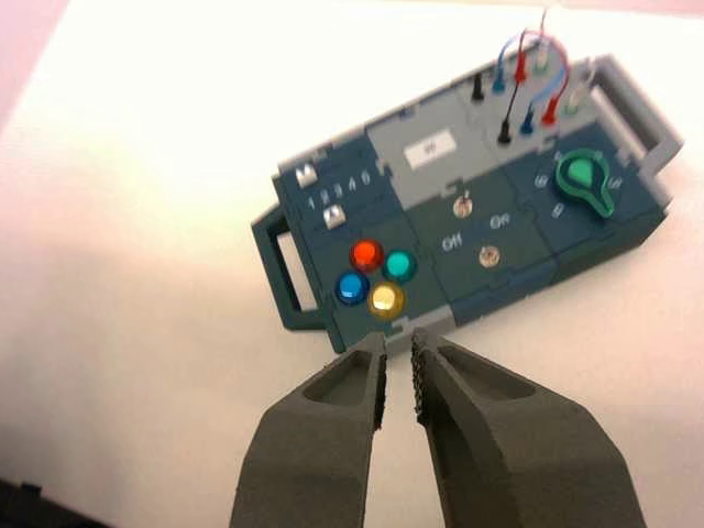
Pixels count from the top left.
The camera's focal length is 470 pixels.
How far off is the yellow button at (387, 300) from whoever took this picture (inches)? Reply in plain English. In camera coordinates, the yellow button at (387, 300) has a depth of 16.1 inches.
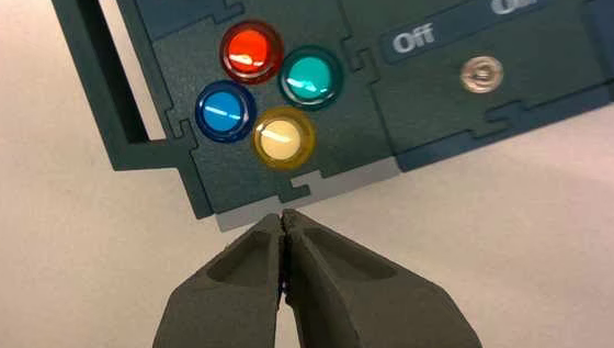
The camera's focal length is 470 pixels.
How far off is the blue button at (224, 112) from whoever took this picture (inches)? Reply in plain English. In camera coordinates, the blue button at (224, 112) has a depth of 9.1 inches.
